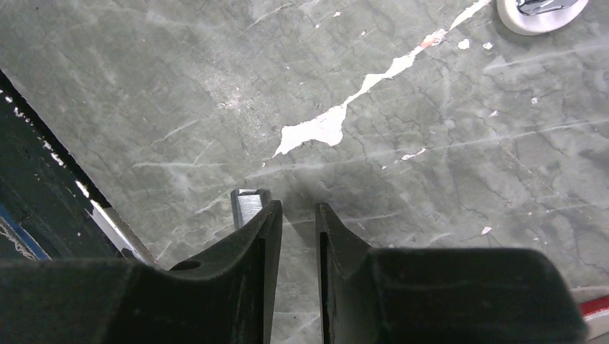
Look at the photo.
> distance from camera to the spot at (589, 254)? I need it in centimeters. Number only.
13.4
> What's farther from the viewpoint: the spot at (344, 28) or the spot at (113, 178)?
spot at (113, 178)
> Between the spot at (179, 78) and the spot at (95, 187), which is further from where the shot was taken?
spot at (95, 187)
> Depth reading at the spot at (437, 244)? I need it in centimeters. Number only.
14.7
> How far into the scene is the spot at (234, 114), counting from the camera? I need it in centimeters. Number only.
14.9
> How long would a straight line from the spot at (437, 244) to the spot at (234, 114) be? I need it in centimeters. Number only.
11.5
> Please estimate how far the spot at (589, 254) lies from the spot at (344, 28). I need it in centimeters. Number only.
14.4
